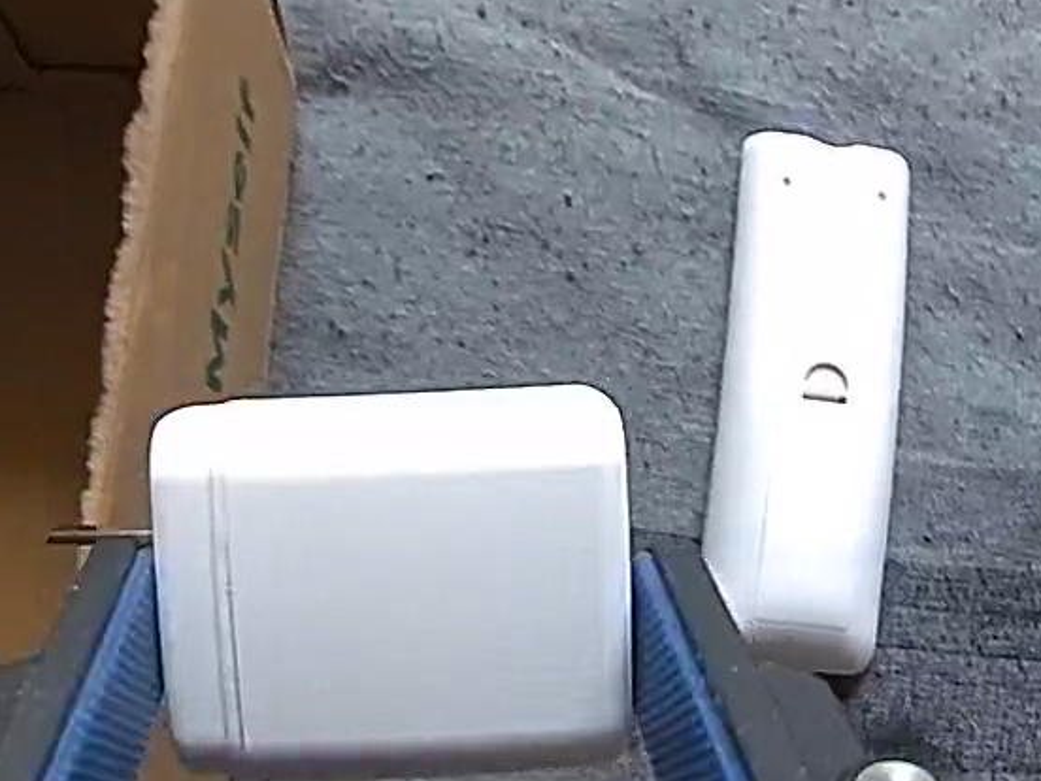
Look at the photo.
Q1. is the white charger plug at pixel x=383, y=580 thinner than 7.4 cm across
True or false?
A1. true

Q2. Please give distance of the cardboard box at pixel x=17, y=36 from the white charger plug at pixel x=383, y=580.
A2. 21.8 cm

